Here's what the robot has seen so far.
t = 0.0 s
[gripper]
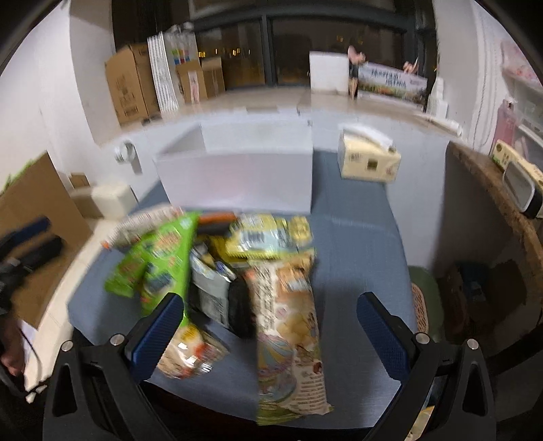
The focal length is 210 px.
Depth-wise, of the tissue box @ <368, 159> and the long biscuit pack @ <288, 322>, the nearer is the long biscuit pack.
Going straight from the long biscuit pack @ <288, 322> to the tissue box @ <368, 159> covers 37 centimetres.
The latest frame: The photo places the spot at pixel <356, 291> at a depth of 25 centimetres.
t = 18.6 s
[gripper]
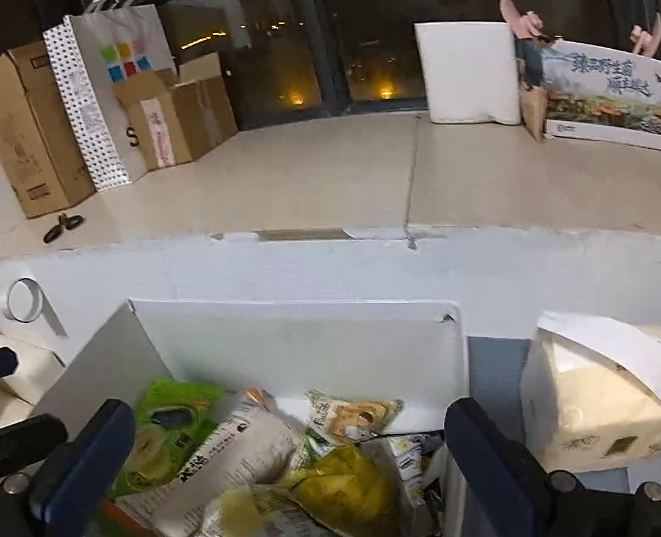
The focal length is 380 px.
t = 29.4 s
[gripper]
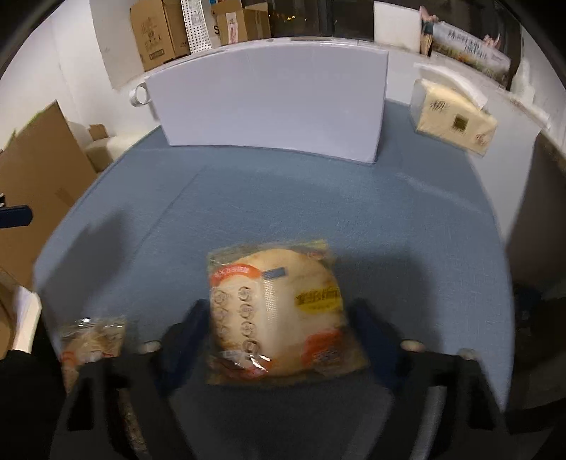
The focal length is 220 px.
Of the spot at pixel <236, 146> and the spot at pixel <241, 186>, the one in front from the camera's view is the spot at pixel <241, 186>.
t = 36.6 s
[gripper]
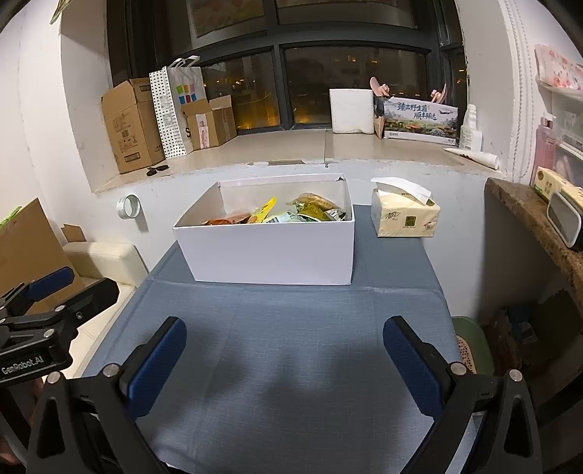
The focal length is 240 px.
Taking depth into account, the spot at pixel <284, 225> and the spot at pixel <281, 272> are 9 centimetres apart.
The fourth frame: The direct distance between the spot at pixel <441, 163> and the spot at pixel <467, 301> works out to 57 centimetres.
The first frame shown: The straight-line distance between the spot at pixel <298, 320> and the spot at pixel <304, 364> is 4 centimetres.
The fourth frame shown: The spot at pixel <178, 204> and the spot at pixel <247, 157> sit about 26 centimetres from each other.
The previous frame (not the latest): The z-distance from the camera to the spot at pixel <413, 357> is 6 centimetres.
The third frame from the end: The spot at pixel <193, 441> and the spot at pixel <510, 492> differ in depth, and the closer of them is the spot at pixel <510, 492>.
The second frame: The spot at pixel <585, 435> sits 18 centimetres from the camera.
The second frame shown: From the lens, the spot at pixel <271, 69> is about 78 centimetres away.
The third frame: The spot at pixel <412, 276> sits 13 centimetres from the camera.
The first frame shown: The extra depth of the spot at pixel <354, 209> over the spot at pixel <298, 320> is 18 centimetres.
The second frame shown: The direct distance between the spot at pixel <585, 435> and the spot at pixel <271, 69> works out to 88 centimetres.
